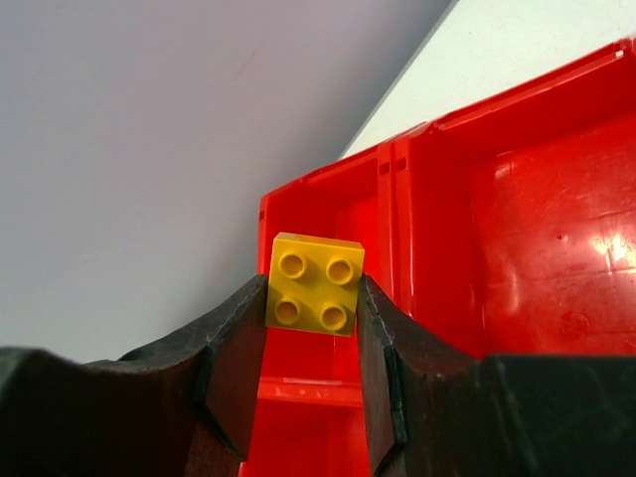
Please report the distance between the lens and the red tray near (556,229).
Approximately 22 centimetres.

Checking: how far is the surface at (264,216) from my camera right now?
Approximately 29 centimetres.

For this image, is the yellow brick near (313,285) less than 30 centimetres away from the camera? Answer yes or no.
Yes.

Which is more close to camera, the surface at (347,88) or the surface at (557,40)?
The surface at (557,40).

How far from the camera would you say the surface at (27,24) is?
Approximately 25 centimetres.

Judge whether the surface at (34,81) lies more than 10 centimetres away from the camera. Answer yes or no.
Yes.

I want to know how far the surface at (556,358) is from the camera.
Approximately 3 centimetres.

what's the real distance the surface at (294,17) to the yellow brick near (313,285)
Approximately 27 centimetres.

